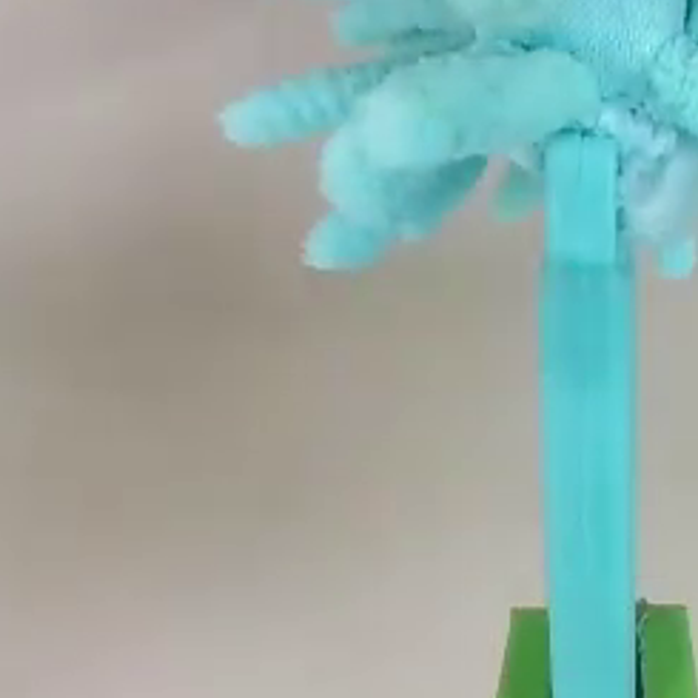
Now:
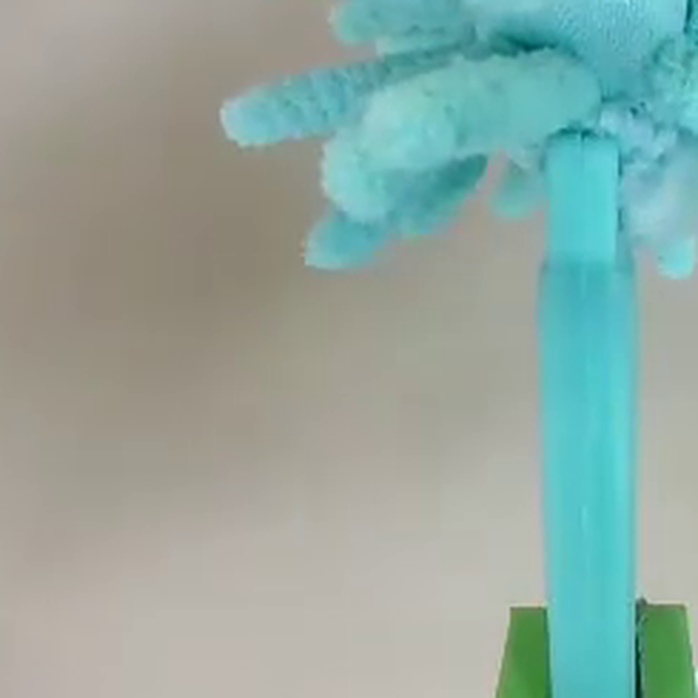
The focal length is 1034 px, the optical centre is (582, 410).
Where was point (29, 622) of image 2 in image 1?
[108, 599]
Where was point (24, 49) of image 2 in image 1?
[247, 29]
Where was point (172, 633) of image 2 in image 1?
[254, 632]
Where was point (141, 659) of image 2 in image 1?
[214, 654]
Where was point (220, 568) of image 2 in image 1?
[320, 572]
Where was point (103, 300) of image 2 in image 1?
[270, 287]
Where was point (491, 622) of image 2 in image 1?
hidden
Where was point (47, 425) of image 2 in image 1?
[181, 401]
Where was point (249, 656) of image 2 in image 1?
[324, 667]
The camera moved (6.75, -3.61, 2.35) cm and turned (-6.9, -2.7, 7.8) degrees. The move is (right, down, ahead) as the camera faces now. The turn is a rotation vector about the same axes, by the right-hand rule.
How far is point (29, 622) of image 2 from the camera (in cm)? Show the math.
Match in image 1: (108, 599)
Lens distortion: too large to triangulate
Depth by eye ~ 40.2 cm
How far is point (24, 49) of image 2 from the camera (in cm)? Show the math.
Match in image 1: (247, 29)
Lens distortion: too large to triangulate
Depth by eye ~ 30.3 cm
